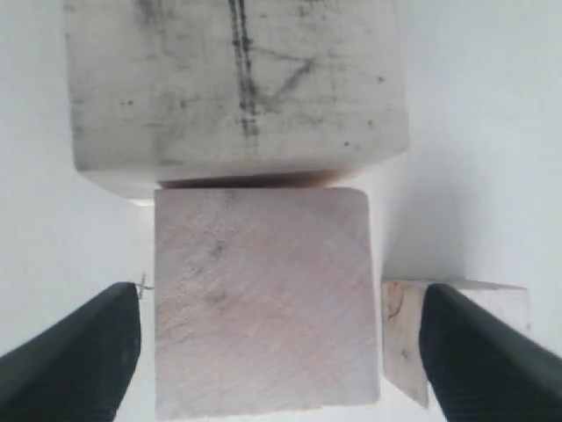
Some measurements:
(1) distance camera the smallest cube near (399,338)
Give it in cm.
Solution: 16.4
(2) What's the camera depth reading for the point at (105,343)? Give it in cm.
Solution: 9.8
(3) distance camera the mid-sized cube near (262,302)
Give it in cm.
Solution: 10.9
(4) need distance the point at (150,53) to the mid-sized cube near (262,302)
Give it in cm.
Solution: 6.5
